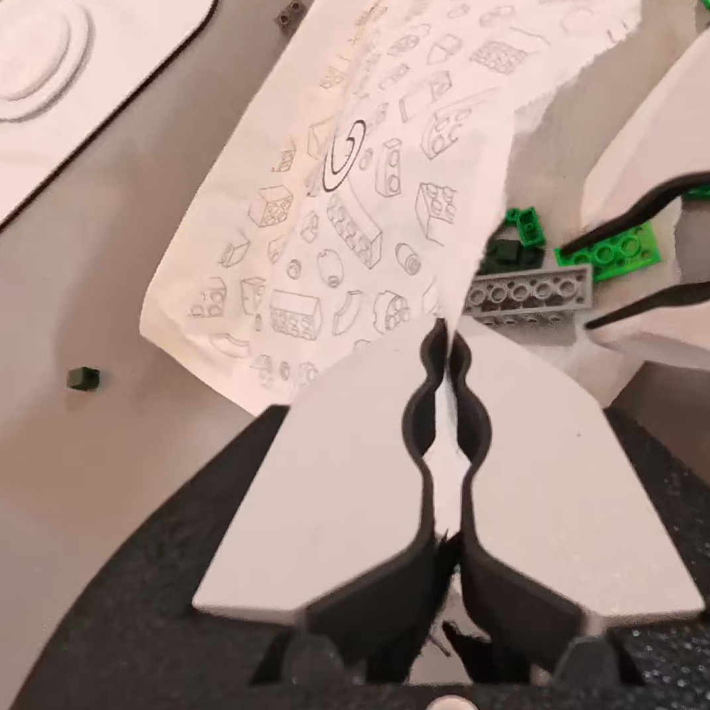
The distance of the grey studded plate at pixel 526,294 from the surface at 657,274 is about 4.3cm.
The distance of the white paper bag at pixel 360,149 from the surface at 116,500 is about 18.2cm.
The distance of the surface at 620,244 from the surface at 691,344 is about 6.8cm.
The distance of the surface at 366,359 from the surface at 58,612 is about 21.6cm.
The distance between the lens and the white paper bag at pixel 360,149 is 17.4cm.
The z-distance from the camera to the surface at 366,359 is 10.9cm.
